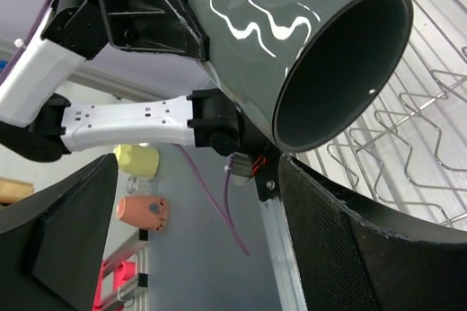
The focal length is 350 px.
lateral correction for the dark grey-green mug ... right
